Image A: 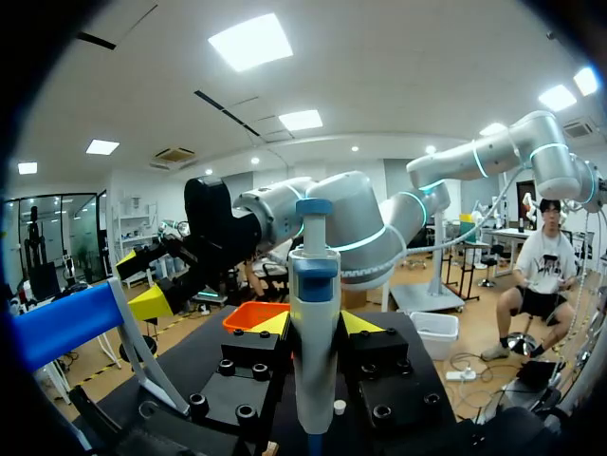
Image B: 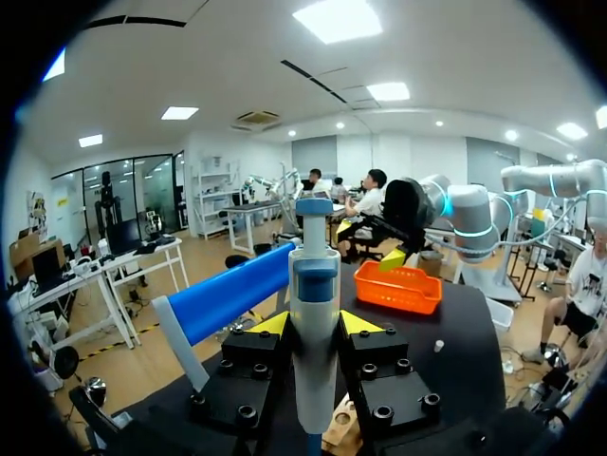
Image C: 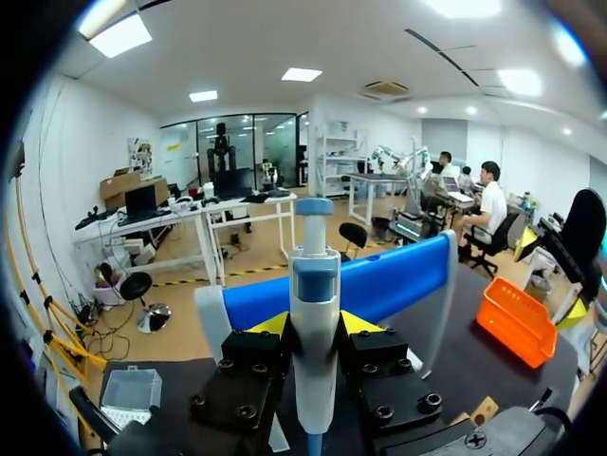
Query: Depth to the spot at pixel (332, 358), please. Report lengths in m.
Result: 0.09
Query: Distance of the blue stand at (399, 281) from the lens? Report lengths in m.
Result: 0.19
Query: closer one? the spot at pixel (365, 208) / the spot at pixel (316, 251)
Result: spot at pixel (316, 251)
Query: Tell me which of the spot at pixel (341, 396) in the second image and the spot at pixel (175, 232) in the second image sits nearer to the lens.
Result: spot at pixel (341, 396) in the second image
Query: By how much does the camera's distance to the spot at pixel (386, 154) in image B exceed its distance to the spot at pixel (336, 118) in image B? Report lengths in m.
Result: 0.88
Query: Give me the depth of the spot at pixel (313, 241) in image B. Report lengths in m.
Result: 0.09
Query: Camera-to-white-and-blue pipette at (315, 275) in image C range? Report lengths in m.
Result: 0.08
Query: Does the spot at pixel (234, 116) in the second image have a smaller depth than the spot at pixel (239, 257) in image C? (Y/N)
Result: N
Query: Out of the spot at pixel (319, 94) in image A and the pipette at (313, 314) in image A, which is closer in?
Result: pipette at (313, 314) in image A
